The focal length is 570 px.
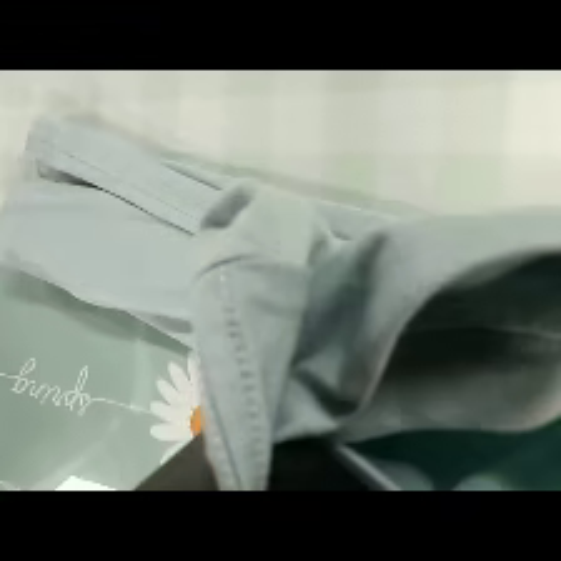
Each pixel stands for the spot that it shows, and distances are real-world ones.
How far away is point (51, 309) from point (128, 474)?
166 millimetres

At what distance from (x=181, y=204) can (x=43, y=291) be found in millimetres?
173

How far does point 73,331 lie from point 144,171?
0.531ft

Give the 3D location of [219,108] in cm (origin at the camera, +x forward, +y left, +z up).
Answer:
(43.4, 1.8, 15.4)

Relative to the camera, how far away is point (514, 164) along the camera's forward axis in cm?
34.6

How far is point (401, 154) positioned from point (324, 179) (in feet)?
0.174

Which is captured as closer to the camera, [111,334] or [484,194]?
[484,194]

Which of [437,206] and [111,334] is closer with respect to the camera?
[437,206]

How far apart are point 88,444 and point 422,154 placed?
1.221 ft

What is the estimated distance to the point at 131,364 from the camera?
0.497 m

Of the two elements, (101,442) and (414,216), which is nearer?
(414,216)

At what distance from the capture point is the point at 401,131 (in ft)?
1.234

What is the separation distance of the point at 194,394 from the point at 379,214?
0.206 meters

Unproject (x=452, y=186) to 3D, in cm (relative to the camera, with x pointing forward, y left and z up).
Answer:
(36.2, -13.2, 7.9)

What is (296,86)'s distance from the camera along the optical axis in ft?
1.337

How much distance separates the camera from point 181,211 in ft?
1.469

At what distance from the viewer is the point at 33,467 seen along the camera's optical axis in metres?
0.553

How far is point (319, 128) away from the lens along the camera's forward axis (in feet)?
1.313

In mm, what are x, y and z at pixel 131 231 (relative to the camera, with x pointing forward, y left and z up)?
(471, 92, 66)

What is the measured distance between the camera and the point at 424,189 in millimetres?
370

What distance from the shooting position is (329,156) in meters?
0.395
